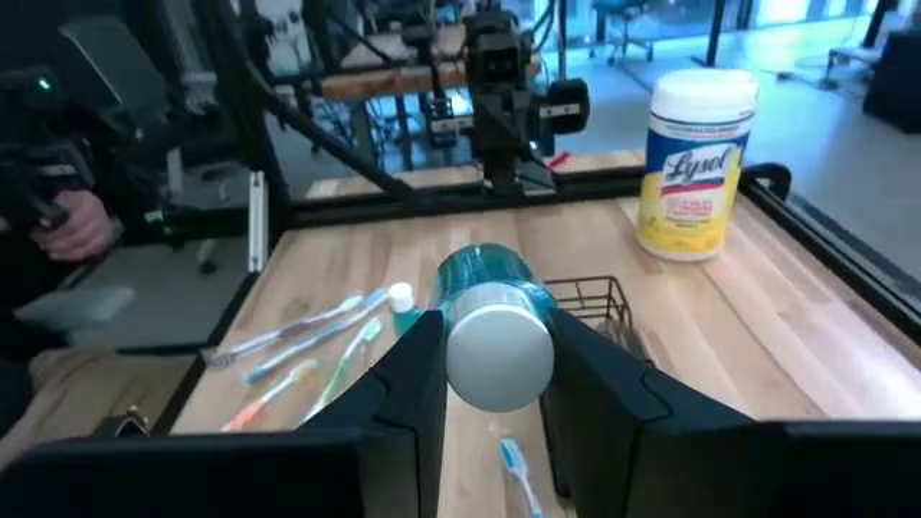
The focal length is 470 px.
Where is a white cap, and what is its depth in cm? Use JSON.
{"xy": [500, 343], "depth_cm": 9.2}
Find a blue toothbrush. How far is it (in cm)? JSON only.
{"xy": [376, 300], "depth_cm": 57.9}
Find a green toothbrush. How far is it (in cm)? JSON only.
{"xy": [366, 337], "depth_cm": 52.8}
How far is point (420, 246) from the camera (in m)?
0.68
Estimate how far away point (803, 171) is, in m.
2.36
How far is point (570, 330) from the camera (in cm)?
9.2
